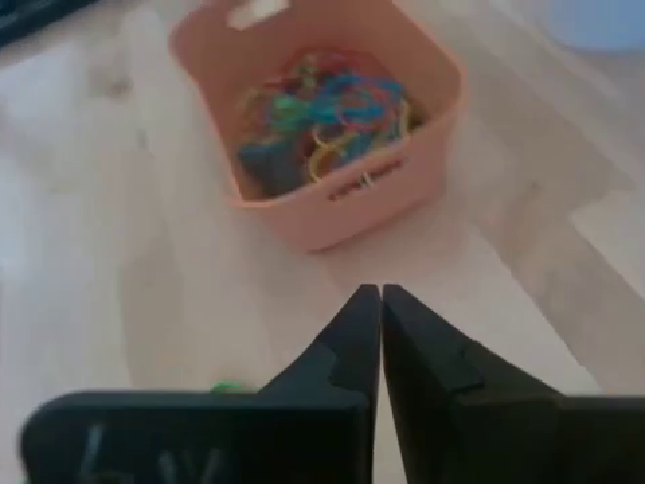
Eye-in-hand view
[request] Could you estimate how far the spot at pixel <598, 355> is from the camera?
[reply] 21.5cm
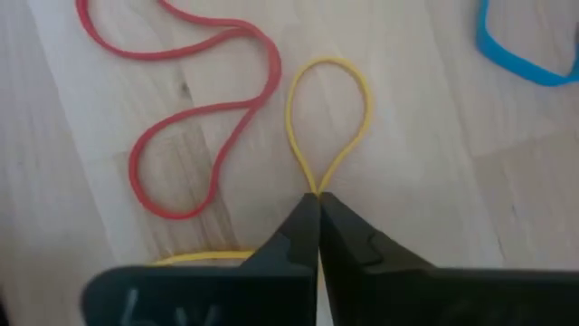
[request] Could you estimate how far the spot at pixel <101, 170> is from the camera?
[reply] 9.8cm
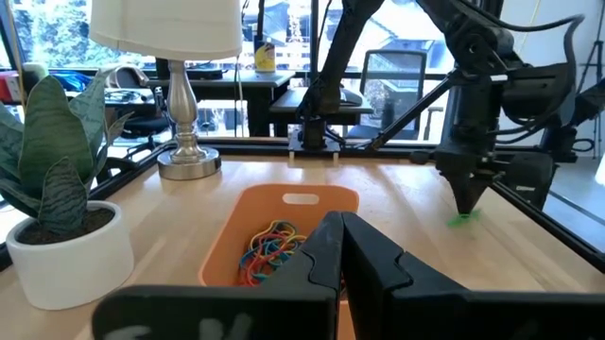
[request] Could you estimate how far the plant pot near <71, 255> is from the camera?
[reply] 28.8cm
